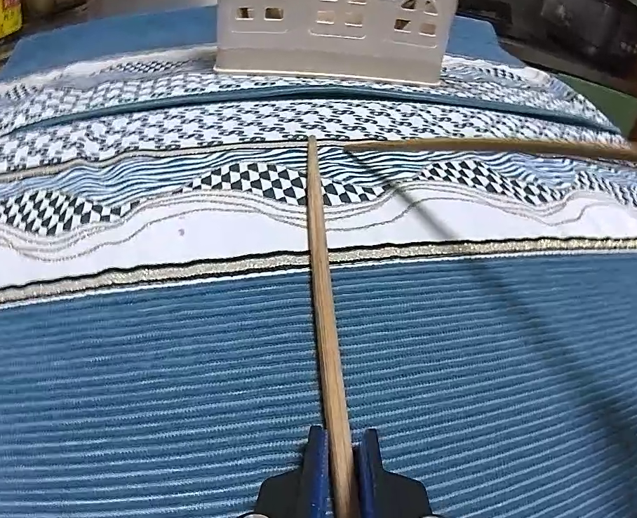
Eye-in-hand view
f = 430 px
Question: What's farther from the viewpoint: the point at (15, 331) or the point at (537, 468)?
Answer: point at (15, 331)

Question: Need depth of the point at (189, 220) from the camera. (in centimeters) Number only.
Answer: 19.3

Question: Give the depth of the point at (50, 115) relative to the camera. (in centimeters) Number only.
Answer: 26.6

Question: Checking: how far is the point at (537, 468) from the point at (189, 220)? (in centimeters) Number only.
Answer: 17.6

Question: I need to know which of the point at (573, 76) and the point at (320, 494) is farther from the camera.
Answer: point at (573, 76)

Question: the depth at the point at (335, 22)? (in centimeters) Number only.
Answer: 30.6

